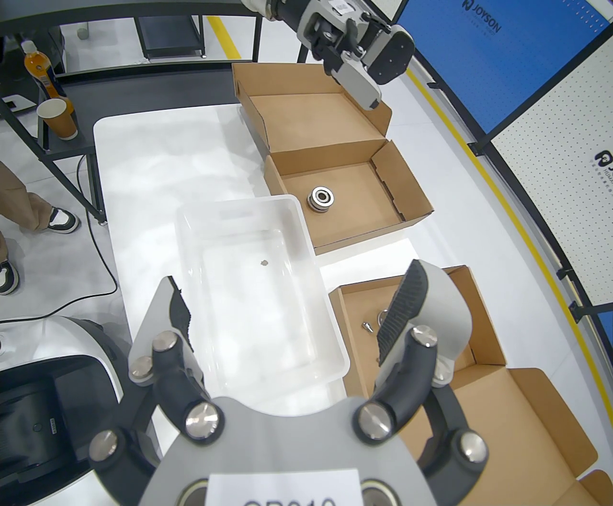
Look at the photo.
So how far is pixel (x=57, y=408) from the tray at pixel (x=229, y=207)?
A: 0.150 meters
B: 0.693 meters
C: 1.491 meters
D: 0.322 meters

B

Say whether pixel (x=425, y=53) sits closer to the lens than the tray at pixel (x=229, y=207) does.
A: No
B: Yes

A

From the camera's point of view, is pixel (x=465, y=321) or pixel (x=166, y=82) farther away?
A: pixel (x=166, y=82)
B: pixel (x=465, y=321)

A

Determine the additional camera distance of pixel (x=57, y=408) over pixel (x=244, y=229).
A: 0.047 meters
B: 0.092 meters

B

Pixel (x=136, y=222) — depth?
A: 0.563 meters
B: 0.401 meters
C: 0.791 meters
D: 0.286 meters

B

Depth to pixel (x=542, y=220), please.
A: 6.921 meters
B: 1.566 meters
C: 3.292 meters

B

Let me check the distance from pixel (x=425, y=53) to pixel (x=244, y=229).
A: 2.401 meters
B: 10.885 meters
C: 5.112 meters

A

